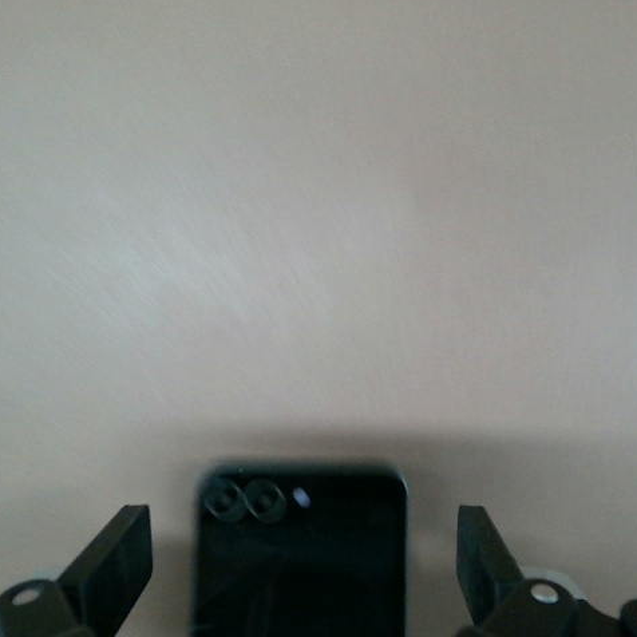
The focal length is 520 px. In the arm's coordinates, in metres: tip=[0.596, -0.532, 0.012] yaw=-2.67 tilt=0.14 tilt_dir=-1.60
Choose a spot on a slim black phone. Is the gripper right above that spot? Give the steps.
Slim black phone: pixel (301, 542)
Where the gripper would land: (304, 500)
Offset right in the picture ≈ -0.002 m
Offset up in the picture ≈ -0.015 m
Picture right, in the arm's axes = (cos(yaw), sin(yaw)) = (cos(-2.67), sin(-2.67)) = (-0.891, -0.454)
Picture up, in the arm's axes = (-sin(yaw), cos(yaw)) = (0.454, -0.891)
Move = offset right × picture right + offset up × picture up = -0.002 × (-0.891, -0.454) + (-0.015) × (0.454, -0.891) = (-0.005, 0.014) m
Target = tip + move = (0.596, -0.532) + (-0.005, 0.014) = (0.591, -0.518) m
Distance to move = √((-0.005)² + 0.014²) = 0.015 m
Lined up (within 0.02 m)? 0.015 < 0.02, so yes
